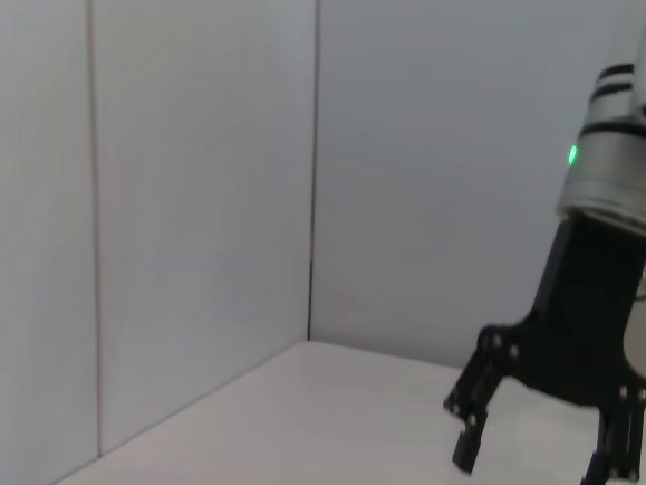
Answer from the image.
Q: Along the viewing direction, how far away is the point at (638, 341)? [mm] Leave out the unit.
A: 836
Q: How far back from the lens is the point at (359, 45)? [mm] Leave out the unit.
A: 821
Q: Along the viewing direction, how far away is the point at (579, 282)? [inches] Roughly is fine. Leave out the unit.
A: 14
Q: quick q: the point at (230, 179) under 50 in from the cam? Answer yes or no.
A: yes
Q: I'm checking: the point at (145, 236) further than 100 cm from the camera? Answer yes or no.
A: no
